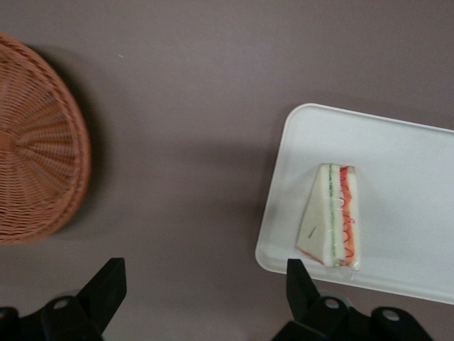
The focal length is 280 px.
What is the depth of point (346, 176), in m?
0.39
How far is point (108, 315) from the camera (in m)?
0.13
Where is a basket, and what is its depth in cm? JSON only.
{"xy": [35, 142], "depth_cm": 39.8}
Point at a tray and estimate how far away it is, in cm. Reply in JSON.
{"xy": [397, 157], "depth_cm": 39.5}
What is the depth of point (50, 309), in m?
0.10
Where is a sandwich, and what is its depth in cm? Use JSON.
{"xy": [333, 224], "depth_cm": 34.6}
